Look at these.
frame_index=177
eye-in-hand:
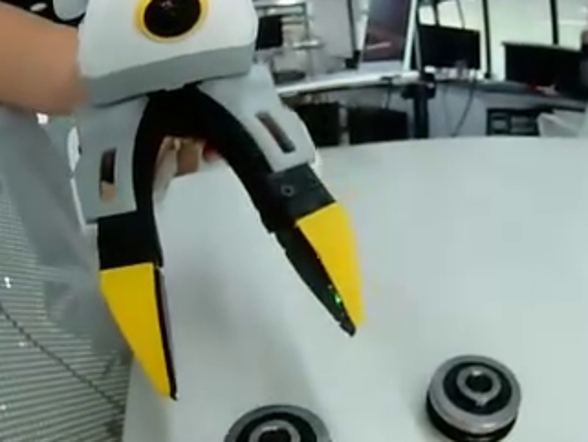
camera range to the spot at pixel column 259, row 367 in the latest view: 19.1 cm
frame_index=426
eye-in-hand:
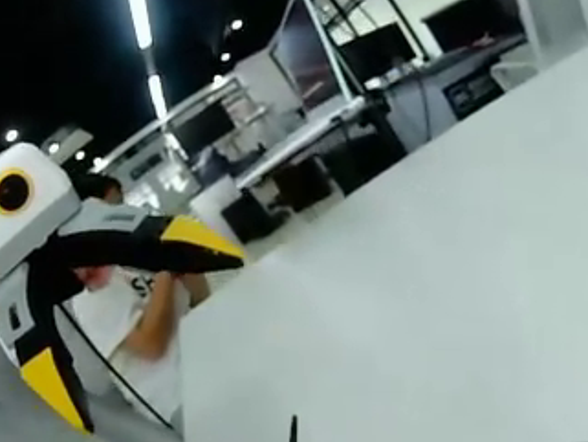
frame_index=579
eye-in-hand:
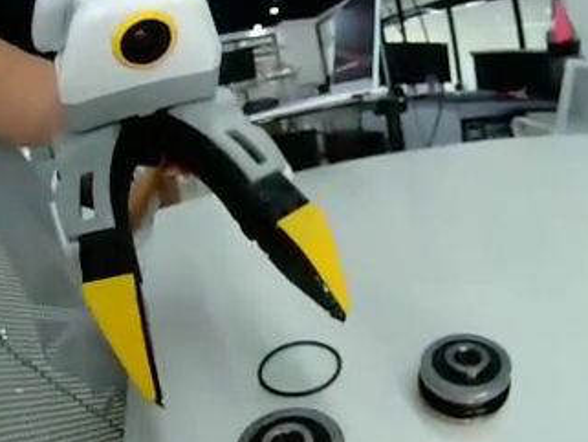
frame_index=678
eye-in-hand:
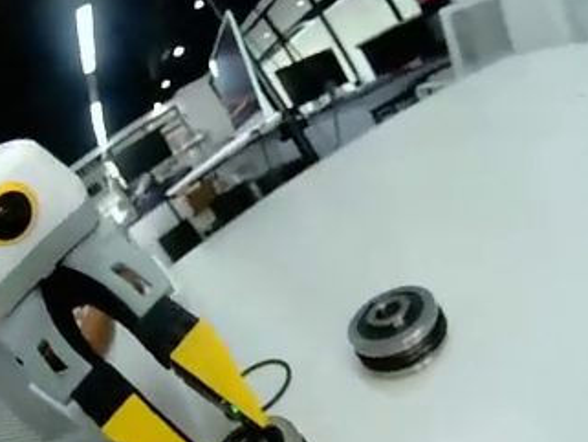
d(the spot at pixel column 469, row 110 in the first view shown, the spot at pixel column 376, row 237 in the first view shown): 188.2 cm
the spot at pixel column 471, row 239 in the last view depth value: 21.8 cm
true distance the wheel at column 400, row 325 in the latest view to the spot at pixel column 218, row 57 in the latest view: 87.3 cm
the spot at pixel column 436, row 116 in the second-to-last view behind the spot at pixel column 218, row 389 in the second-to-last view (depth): 165.2 cm
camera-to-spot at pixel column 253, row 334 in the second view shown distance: 35.5 cm
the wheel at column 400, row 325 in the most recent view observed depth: 15.3 cm
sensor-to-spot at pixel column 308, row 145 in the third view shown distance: 320.8 cm
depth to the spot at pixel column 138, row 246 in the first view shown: 13.2 cm
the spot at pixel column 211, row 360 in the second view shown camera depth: 35.4 cm
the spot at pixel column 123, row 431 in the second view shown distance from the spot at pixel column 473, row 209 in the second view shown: 35.8 cm
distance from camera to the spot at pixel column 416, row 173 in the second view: 52.0 cm
